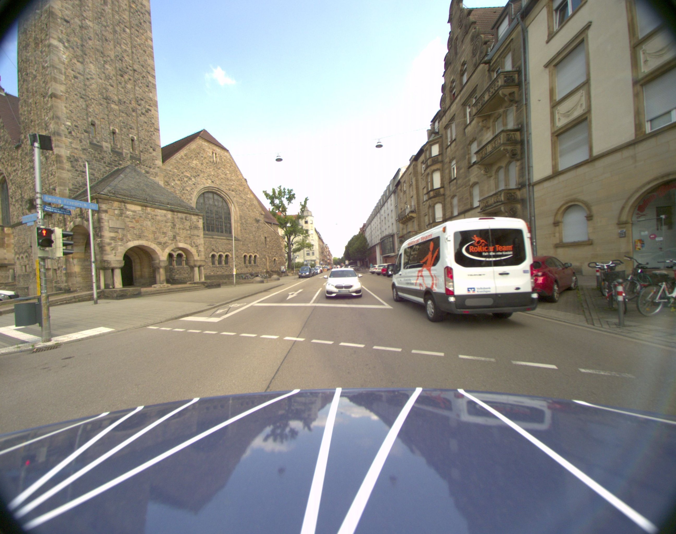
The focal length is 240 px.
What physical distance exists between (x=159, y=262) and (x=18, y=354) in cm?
1336

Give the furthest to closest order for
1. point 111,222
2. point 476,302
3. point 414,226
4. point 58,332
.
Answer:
1. point 414,226
2. point 111,222
3. point 58,332
4. point 476,302

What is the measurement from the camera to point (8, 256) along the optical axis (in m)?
21.3

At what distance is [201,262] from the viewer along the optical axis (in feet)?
69.3

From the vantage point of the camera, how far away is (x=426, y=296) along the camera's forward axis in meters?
6.20

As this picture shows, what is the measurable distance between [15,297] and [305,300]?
80.4 ft

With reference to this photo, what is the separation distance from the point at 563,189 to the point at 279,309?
15.3 metres

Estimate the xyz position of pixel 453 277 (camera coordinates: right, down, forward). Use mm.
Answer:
(2268, 144, 4714)

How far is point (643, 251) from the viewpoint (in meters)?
9.39

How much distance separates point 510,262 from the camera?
4.32 meters

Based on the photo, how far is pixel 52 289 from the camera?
59.5 ft

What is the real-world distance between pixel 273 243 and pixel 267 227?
9.95 ft

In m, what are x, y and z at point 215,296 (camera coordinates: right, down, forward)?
(-8.27, 1.77, 15.89)

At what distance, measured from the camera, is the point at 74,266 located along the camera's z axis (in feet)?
58.2

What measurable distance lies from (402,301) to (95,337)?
10.0m

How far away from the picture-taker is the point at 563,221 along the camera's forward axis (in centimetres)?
1238

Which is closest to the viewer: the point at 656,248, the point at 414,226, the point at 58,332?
the point at 58,332

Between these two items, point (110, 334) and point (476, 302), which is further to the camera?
point (110, 334)

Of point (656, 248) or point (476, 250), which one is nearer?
point (476, 250)

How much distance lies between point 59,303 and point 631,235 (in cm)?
2785

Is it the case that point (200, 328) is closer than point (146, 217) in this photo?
Yes

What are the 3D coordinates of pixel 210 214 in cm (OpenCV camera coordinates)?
(-1675, -713, 3086)

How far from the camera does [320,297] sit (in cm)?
1308
